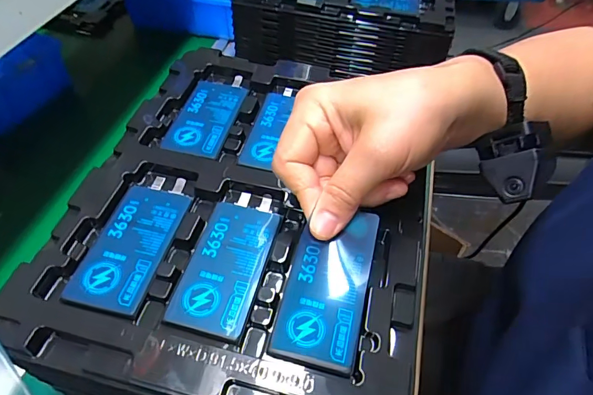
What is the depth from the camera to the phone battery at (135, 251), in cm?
24.9
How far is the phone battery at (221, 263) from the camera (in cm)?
24.3
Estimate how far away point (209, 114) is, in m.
0.319
